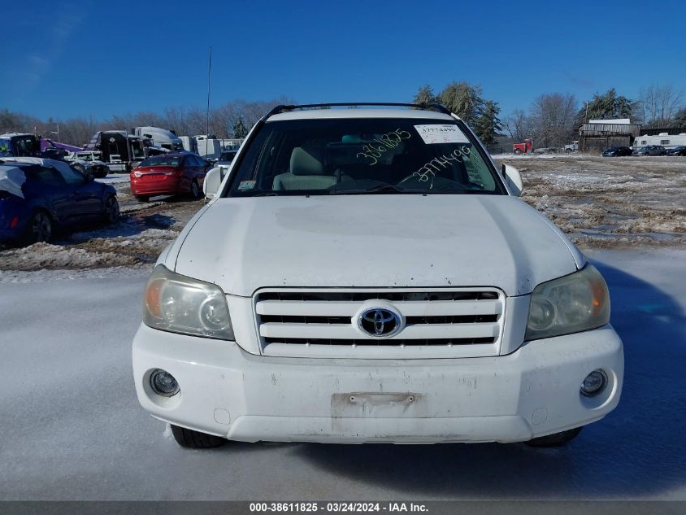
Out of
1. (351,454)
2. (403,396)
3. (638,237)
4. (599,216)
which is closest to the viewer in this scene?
(403,396)

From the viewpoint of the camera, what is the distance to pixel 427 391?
6.36ft

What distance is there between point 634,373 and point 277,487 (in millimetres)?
2323

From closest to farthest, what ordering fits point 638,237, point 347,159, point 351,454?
point 351,454, point 347,159, point 638,237

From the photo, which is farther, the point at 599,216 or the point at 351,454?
the point at 599,216

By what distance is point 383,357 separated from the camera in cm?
201

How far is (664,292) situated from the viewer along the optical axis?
5026mm

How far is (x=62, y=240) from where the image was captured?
9.27 m

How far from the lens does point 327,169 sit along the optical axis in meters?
3.56

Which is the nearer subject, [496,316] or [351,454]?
[496,316]

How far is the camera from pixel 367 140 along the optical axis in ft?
12.1

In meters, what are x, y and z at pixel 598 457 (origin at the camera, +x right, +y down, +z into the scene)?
(1.20, 0.93, 2.50)

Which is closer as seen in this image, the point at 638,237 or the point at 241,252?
the point at 241,252

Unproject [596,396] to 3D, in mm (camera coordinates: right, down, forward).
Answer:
(1014, 555, 2132)

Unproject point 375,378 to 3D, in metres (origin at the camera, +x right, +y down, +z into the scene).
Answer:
(0.12, 0.44, 1.94)

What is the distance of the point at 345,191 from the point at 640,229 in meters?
7.36

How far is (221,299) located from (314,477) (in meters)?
0.94

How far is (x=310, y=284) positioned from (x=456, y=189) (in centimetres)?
151

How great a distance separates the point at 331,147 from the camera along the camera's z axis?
3682 millimetres

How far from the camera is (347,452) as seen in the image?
102 inches

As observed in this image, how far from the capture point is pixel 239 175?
3423 millimetres

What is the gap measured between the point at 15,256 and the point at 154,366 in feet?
22.4

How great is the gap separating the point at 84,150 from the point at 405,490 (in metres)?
42.9
